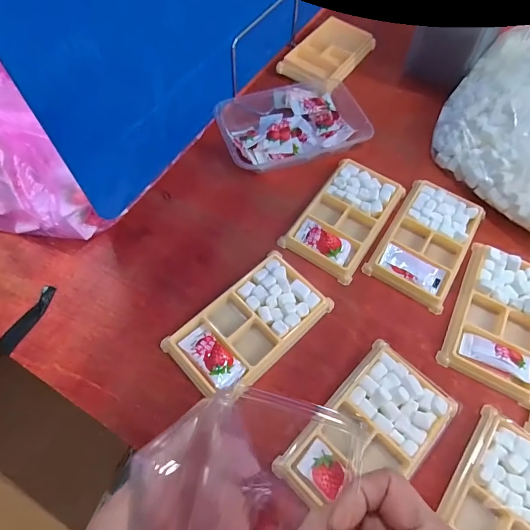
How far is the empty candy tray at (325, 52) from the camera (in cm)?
49.0
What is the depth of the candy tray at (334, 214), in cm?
37.9
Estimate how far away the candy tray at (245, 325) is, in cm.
32.1
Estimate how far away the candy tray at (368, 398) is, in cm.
28.4
